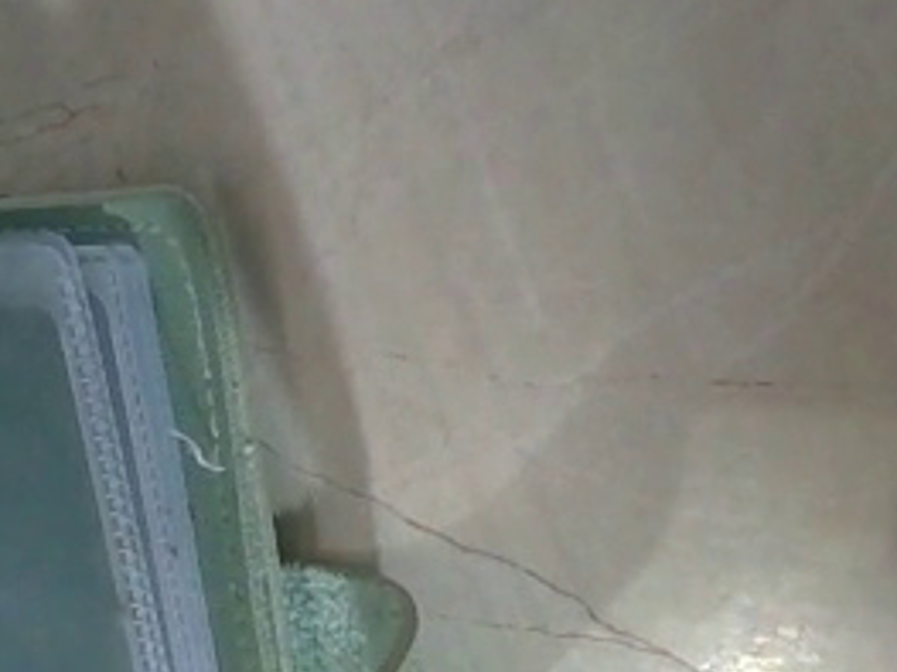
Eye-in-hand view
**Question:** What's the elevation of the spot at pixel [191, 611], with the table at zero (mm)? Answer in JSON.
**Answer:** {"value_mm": 20}

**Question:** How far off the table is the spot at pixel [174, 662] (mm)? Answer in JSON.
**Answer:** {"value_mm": 21}

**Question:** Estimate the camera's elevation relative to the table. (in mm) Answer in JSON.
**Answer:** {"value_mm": 109}

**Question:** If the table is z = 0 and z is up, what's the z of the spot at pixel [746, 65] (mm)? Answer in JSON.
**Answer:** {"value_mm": 0}

